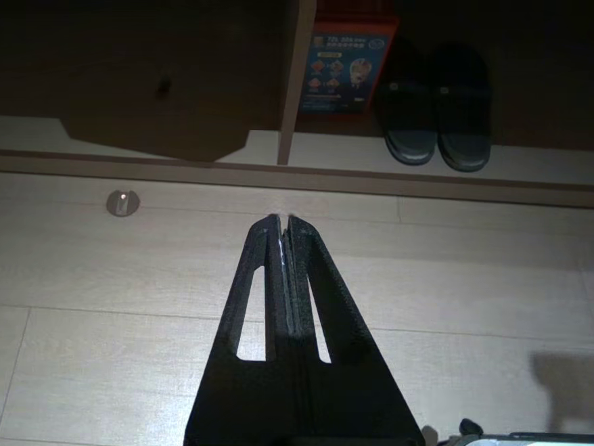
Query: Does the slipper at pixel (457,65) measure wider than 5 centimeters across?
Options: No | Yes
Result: Yes
